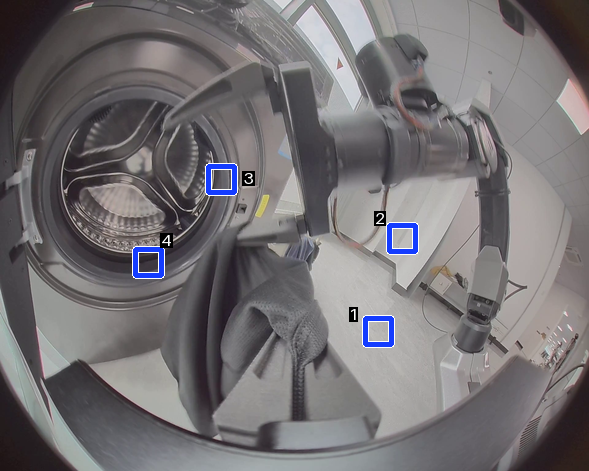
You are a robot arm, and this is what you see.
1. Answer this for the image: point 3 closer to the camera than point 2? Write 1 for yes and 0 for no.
1
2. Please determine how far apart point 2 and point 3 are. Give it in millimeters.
About 2519mm.
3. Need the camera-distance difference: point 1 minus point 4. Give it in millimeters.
About 566mm.
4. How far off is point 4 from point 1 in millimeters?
About 1136mm.
